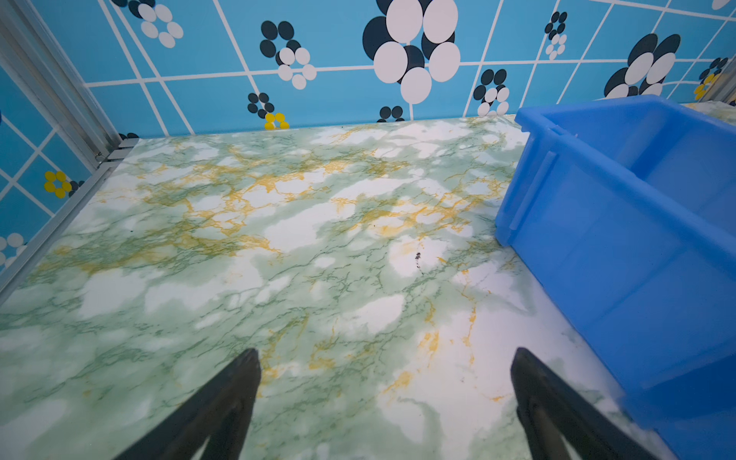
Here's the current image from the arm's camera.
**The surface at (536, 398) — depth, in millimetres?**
78 millimetres

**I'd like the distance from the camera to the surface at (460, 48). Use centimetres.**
42.3 centimetres

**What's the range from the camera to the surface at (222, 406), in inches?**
3.1 inches

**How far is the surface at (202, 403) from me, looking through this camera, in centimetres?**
7.0 centimetres

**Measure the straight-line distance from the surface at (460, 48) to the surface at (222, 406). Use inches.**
19.5 inches

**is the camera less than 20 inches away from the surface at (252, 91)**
yep

